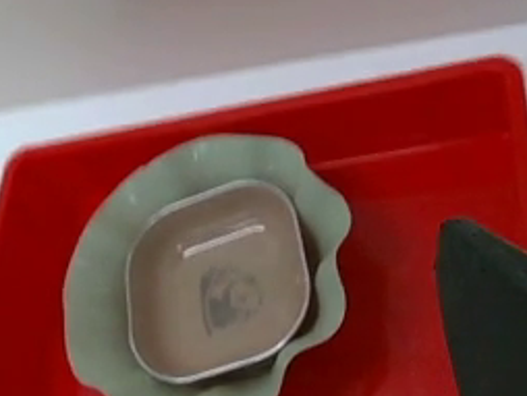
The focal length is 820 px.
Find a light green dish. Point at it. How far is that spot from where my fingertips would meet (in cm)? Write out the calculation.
Where the fingertips would meet: pixel (197, 235), depth ≈ 14.9 cm
Light green dish: pixel (204, 162), depth ≈ 64.2 cm
Ahead = object depth - fingertip depth = 64.2 - 14.9 = 49.3 cm
Right of the fingertips ≈ -1.4 cm
Down from the fingertips ≈ 0.6 cm
Straight-line distance = √(ahead² + right² + down²) = √(49.3² + (-1.4)² + 0.6²) = 49.3 cm
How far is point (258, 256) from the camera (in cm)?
61.5
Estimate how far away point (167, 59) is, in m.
0.765
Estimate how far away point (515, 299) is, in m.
0.107
